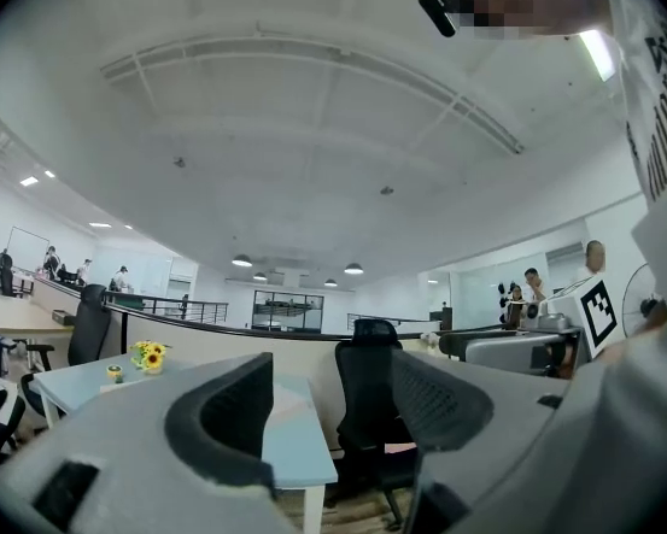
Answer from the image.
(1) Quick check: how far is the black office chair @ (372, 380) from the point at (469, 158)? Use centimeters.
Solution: approx 350.6 cm
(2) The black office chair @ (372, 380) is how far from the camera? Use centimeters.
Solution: 103.6 cm or so.
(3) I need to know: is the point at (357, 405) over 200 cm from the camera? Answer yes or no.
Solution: no
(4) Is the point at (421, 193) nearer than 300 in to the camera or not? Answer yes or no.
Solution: yes
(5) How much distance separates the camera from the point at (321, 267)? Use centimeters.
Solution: It's 794.9 cm away.
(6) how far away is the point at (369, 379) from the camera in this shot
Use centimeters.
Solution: That's 103.5 cm.
